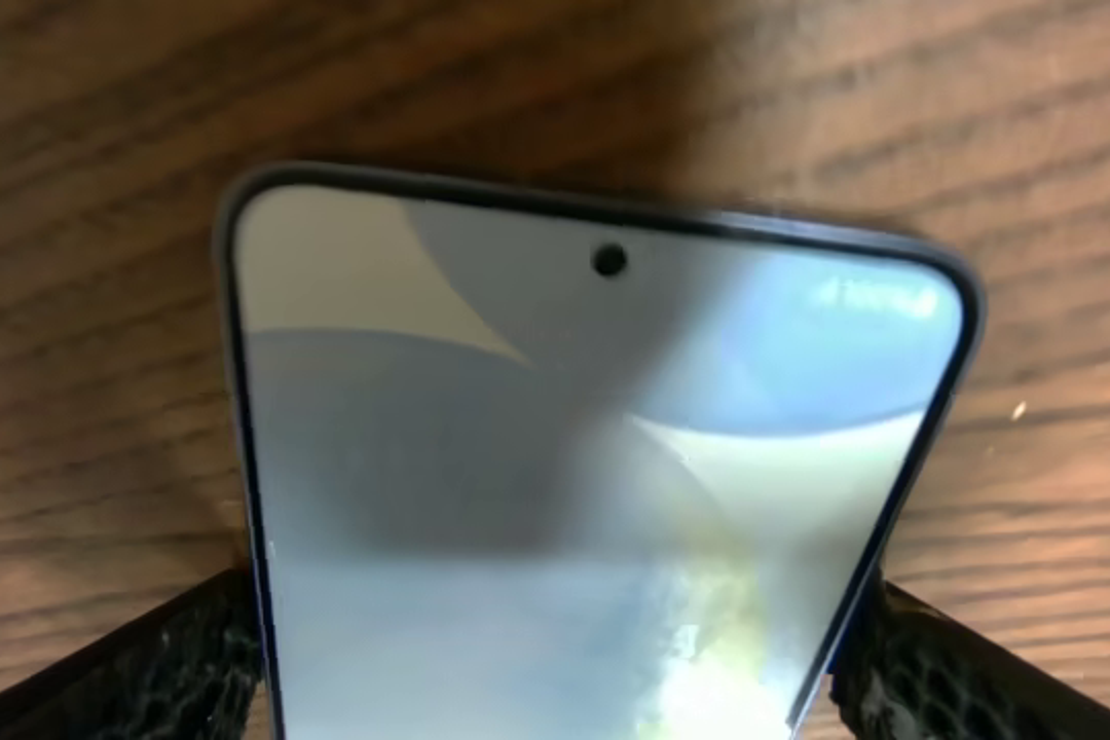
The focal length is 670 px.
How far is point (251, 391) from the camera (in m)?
0.075
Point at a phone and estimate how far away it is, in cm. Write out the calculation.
Location: (590, 403)
Opposite edges: (241, 451), (926, 451)
Apparent size = 926 - 241 = 685 px
Physical size: about 8.1 cm
Distance = focal length * physical size / apparent size = 670 * 8.1 / 685 = 7.9 cm
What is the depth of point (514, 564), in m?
0.085
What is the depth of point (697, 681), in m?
0.094
